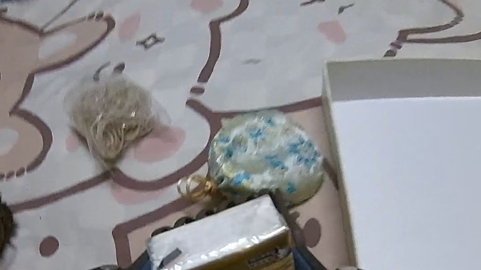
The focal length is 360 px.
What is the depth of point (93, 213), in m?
0.289
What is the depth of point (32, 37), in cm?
46.8
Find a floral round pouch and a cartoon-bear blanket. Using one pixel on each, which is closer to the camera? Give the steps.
Floral round pouch: pixel (265, 158), depth ≈ 27.2 cm
Cartoon-bear blanket: pixel (223, 34), depth ≈ 40.2 cm
Comparison: 27.2 < 40.2
Closer to the camera: floral round pouch
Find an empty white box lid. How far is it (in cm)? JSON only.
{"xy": [463, 71], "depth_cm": 29.1}
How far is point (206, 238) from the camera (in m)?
0.121
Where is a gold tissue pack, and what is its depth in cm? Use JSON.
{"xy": [228, 264], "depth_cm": 11.7}
